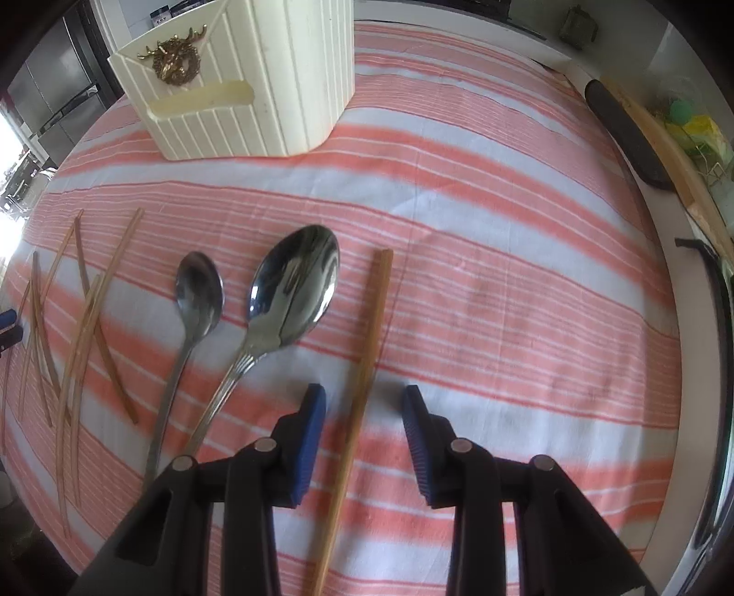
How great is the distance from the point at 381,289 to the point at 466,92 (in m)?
0.242

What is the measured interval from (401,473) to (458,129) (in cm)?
24.0

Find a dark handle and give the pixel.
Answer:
[628,141]

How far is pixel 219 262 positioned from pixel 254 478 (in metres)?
0.124

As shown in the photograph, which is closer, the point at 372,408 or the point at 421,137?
the point at 372,408

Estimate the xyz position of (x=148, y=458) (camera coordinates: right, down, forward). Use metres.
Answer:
(-0.122, 0.081, 0.111)

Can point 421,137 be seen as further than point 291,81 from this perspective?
Yes

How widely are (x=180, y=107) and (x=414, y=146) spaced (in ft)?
0.561

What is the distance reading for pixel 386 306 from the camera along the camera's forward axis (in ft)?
0.456

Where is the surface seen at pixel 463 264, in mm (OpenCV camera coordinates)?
(55, -29, 146)

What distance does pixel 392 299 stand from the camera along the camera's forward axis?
140 millimetres

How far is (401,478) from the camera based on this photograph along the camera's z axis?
0.114 meters

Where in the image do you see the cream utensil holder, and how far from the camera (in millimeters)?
(256,91), 116 millimeters

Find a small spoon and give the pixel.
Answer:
[199, 293]

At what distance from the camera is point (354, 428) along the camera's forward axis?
122 mm

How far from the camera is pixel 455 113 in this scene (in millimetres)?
187

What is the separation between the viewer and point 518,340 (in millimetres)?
134

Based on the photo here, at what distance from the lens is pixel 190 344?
0.433 feet

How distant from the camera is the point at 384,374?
129mm

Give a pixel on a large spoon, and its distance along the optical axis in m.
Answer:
[298,279], 0.124 m

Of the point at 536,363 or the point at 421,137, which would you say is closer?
the point at 536,363
